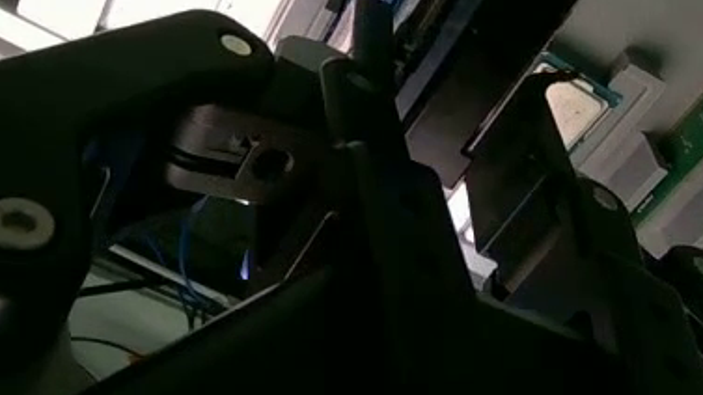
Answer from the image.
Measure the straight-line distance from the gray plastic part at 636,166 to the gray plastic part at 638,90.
~32 mm
